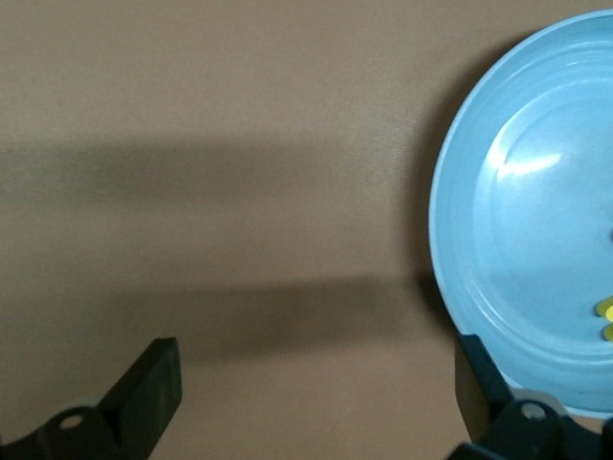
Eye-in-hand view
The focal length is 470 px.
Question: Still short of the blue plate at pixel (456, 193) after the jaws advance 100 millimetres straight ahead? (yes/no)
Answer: No.

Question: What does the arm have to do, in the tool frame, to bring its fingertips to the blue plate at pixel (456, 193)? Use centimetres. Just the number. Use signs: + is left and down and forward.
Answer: [-6.3, -4.2, 6.5]

